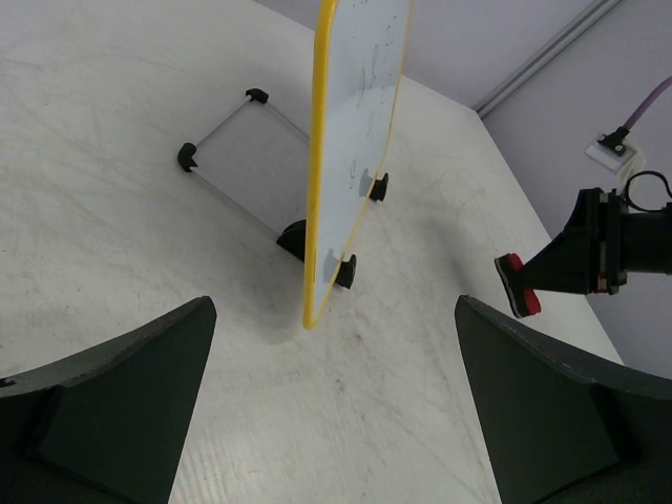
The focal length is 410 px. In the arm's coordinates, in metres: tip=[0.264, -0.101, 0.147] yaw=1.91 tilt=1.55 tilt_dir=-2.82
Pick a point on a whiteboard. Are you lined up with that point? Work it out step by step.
Whiteboard: at (360, 34)
Where the gripper would land if lowered vertically: (196, 408)
Error right in the image: about -0.007 m, ignoring height (the point only appears right of the landing spot because of the viewpoint)
Error up in the image: about 0.147 m
Image right, in the arm's axes = (cos(yaw), sin(yaw)) = (cos(1.91), sin(1.91)) = (-0.333, 0.943)
Image up, in the arm's axes = (-sin(yaw), cos(yaw)) = (-0.943, -0.333)
Move = error right * image right + error up * image up = -0.007 * (-0.333, 0.943) + 0.147 * (-0.943, -0.333) = (-0.136, -0.056) m
Goal = tip + move = (0.264, -0.101) + (-0.136, -0.056) = (0.128, -0.157) m
Distance to move = sqrt((-0.136)^2 + (-0.056)^2) = 0.147 m
Lined up (within 0.02 m)? 0.147 >= 0.02, so no
